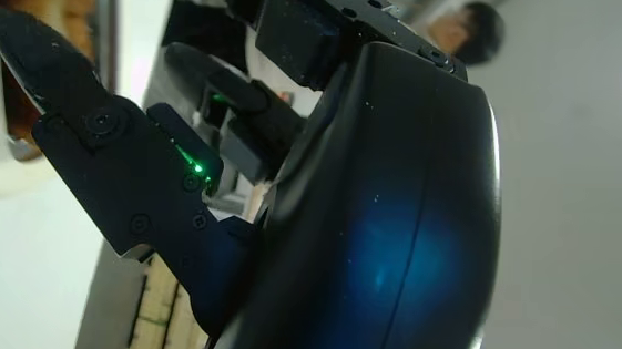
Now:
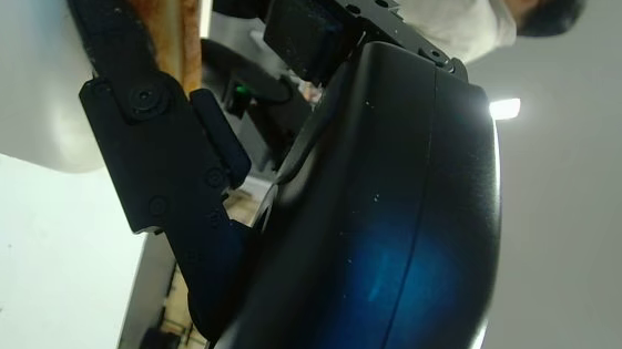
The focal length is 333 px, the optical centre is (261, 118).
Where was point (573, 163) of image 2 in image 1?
[518, 181]
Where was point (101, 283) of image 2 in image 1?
[42, 324]
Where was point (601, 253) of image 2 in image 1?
[552, 266]
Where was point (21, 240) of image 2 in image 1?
out of view
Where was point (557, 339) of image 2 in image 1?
out of view
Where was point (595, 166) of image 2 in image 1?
[538, 184]
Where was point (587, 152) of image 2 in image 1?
[529, 171]
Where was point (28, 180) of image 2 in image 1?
out of view
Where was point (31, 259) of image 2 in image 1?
out of view
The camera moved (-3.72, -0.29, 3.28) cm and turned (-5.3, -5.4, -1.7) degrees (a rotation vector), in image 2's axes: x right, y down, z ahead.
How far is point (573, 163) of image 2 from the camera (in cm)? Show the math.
Same point in image 1: (518, 181)
Lens distortion: small
Without the rotation = (518, 181) rotated by (5.3, 5.4, 1.7) degrees = (566, 162)
Shift in x = 566 - 573 = -7 px, too small to triangulate
Depth by eye ≈ 232.7 cm
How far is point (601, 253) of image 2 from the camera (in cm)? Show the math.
Same point in image 1: (552, 266)
Lens distortion: too large to triangulate
Depth by eye ≈ 202.9 cm
